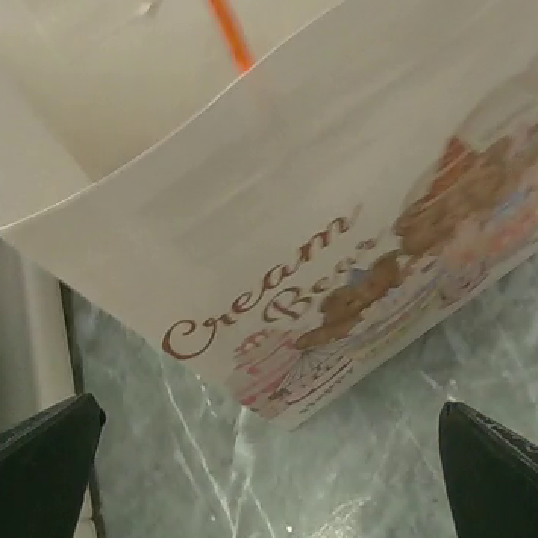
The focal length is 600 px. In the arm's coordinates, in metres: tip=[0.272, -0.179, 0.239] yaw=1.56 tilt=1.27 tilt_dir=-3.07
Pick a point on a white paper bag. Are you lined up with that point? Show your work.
White paper bag: at (284, 220)
Where the gripper would land if it went straight down: (377, 507)
Error right in the picture ~ 0.000 m
Error up in the picture ~ 0.064 m
Picture right, in the arm's axes = (cos(yaw), sin(yaw)) = (cos(1.56), sin(1.56)) = (0.011, 1.000)
Picture up, in the arm's axes = (-sin(yaw), cos(yaw)) = (-1.000, 0.011)
Move = error right * picture right + error up * picture up = 0.000 * (0.011, 1.000) + 0.064 * (-1.000, 0.011) = (-0.064, 0.001) m
Target = tip + move = (0.272, -0.179) + (-0.064, 0.001) = (0.208, -0.178) m
Distance to move = sqrt((-0.064)**2 + 0.001**2) = 0.064 m
Lined up (within 0.02 m)? 0.064 >= 0.02, so no
